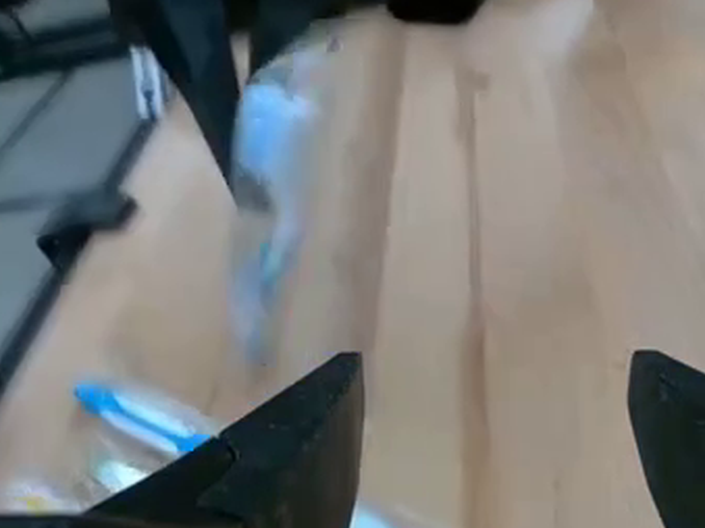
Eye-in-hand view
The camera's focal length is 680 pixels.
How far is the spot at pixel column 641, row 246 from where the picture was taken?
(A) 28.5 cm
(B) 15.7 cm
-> A
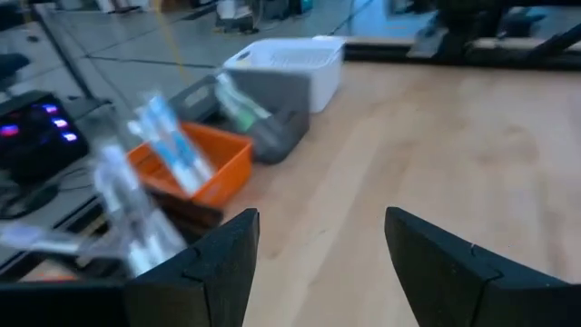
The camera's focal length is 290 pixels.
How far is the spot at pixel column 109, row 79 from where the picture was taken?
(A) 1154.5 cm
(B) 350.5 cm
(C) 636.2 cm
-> B
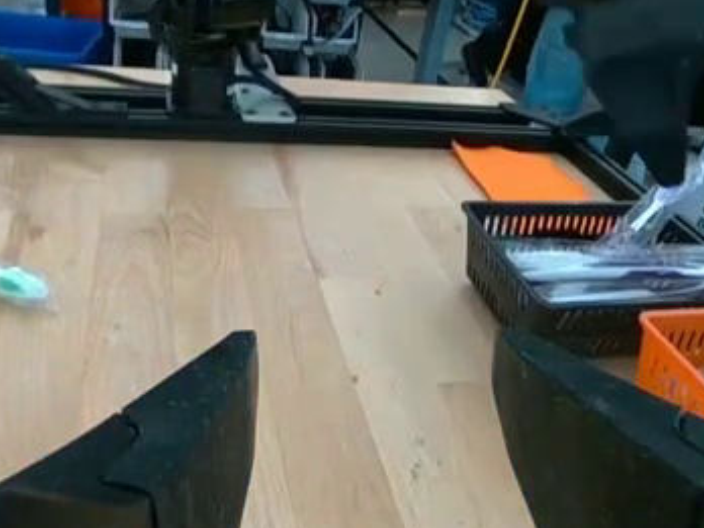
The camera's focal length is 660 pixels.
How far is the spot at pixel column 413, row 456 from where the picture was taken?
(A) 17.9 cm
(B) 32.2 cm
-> B
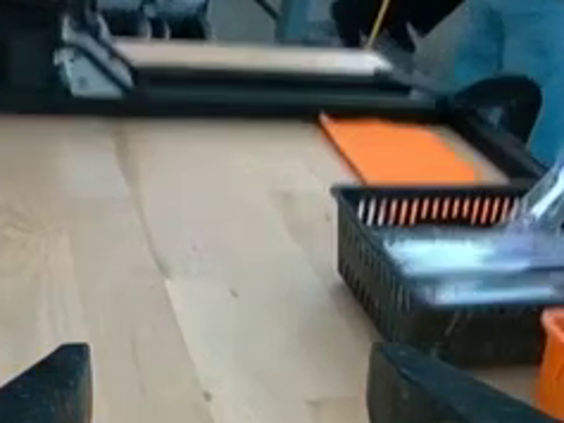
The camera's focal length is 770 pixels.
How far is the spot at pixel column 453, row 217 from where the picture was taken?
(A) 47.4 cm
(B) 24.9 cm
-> A
